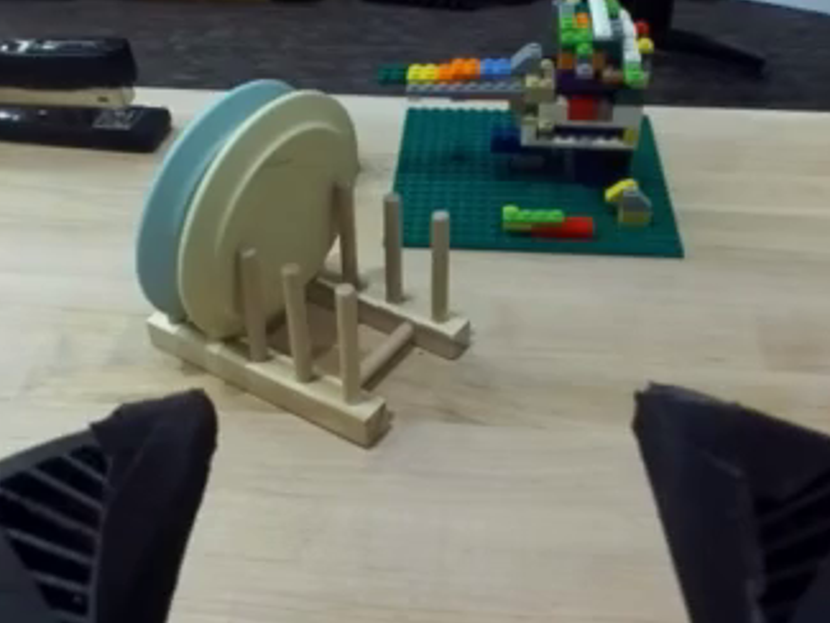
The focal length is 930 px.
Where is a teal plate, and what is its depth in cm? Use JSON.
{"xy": [195, 149], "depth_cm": 36.6}
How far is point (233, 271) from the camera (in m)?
0.384
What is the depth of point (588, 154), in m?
0.540
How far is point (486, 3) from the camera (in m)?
3.151
